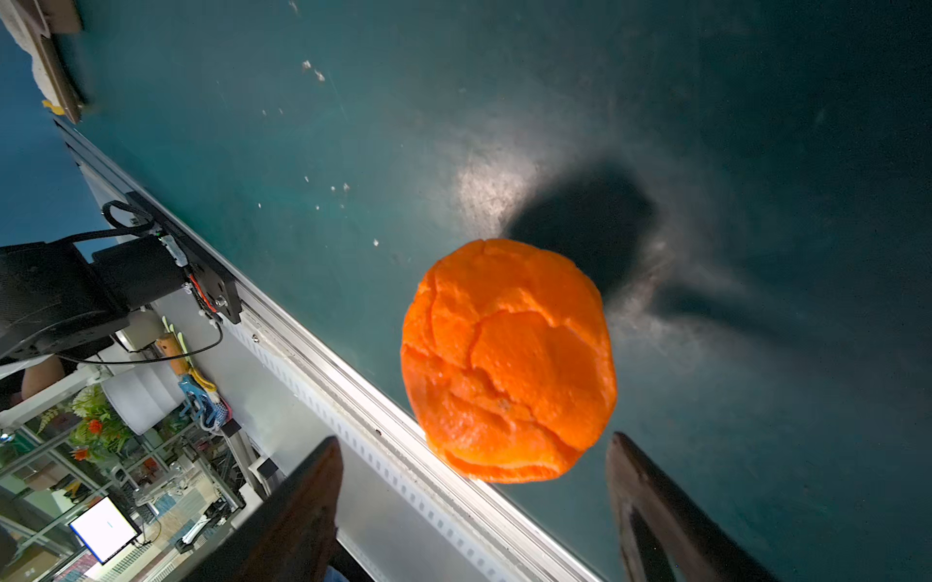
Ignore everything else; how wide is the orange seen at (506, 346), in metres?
0.058 m.
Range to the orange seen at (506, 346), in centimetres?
8.2 cm.
